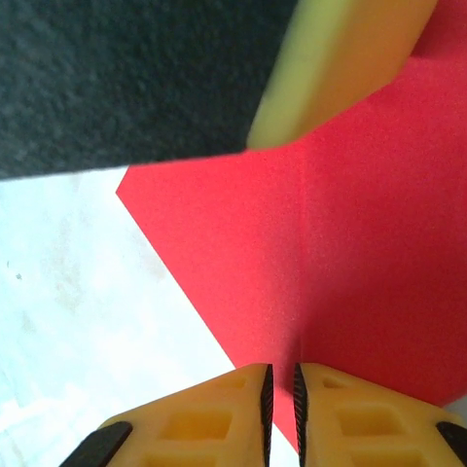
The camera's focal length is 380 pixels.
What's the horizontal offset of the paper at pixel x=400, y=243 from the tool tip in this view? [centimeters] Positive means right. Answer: 2.2
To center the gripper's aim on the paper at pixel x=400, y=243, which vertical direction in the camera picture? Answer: up
